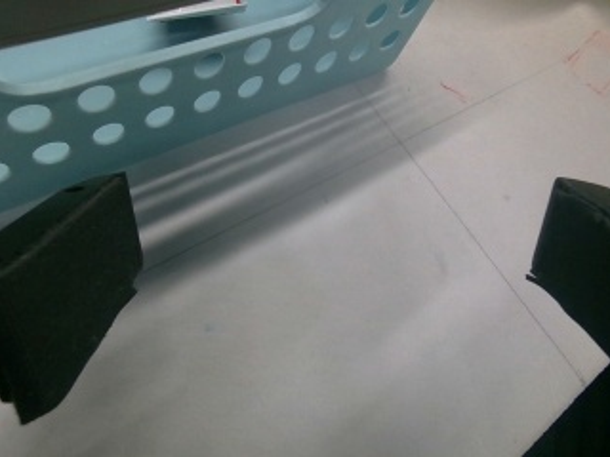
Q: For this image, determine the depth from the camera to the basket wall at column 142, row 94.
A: 109 mm
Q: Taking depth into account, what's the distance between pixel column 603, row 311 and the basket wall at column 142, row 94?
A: 114 mm
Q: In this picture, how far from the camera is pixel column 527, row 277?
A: 149 mm
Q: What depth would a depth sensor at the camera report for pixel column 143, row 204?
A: 134 mm
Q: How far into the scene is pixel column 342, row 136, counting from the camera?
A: 161 mm
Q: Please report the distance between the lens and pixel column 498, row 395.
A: 133 mm
